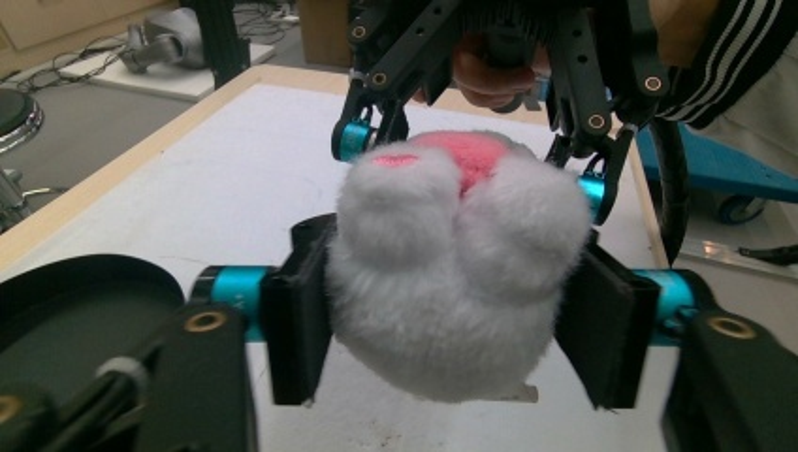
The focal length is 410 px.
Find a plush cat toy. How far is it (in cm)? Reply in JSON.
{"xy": [463, 217], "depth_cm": 7.5}
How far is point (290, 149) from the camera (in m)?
0.459
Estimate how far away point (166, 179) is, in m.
0.413
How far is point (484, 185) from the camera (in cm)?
7.6
